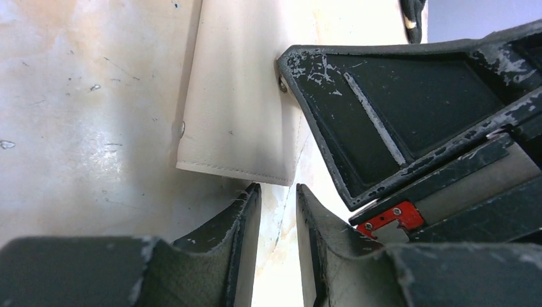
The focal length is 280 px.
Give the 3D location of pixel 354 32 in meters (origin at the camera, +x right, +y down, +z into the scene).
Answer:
(0.071, -0.109, 0.249)

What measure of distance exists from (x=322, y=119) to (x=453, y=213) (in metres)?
0.061

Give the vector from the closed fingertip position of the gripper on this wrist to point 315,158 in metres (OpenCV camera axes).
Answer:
(0.030, -0.016, 0.056)

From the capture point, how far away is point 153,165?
0.354 ft

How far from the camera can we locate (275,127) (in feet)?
0.482

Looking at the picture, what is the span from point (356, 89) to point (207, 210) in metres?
0.085

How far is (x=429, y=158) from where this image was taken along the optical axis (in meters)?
0.083

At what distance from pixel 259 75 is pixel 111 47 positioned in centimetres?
6.5

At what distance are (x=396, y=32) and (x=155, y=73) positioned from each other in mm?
337

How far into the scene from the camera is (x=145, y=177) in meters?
0.106

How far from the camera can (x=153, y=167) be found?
0.108 meters

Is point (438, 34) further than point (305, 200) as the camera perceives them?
Yes

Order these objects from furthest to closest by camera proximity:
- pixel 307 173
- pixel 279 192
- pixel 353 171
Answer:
pixel 307 173 > pixel 279 192 > pixel 353 171

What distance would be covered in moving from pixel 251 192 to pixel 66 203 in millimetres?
70

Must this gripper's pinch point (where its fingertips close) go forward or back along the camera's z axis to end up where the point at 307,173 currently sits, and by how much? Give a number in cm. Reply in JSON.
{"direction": "forward", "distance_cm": 4.9}

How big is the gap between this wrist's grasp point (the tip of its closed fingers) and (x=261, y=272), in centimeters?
5.3

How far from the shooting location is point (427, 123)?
0.096 meters

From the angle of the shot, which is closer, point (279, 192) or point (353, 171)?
point (353, 171)

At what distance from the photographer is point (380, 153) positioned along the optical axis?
0.339 ft

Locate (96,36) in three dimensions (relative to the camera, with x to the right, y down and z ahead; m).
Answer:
(-0.059, -0.039, 0.091)

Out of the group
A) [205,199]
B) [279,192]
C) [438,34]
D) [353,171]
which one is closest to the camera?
[353,171]

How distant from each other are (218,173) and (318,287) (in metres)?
0.068

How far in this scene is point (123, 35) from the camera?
9.7cm

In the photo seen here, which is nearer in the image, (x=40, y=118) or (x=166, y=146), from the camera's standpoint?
(x=40, y=118)

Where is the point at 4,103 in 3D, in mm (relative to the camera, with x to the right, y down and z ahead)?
(-74, -13, 74)

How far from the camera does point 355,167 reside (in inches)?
4.27

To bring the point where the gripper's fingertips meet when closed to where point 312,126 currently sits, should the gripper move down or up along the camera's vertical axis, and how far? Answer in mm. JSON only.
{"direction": "up", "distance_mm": 31}
